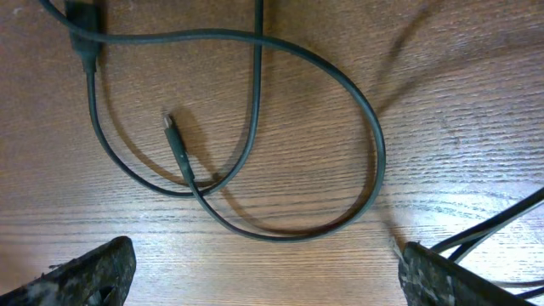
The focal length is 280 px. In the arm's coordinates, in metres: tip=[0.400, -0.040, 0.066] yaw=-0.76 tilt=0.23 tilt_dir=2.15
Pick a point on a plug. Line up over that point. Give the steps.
Plug: at (83, 43)
Where the gripper would land: (297, 166)
Error right in the picture ≈ -0.124 m
Error up in the picture ≈ 0.067 m
Picture right, in the arm's axes = (cos(yaw), sin(yaw)) = (cos(-0.76), sin(-0.76)) = (0.725, -0.689)
Picture up, in the arm's axes = (-sin(yaw), cos(yaw)) = (0.689, 0.725)
Move = error right × picture right + error up × picture up = -0.124 × (0.725, -0.689) + 0.067 × (0.689, 0.725) = (-0.044, 0.134) m
Target = tip + move = (0.400, -0.040) + (-0.044, 0.134) = (0.356, 0.094) m
Length of the move = √((-0.044)² + 0.134²) = 0.141 m
Lined up before moving (within 0.02 m)? 0.141 ≥ 0.02, so no
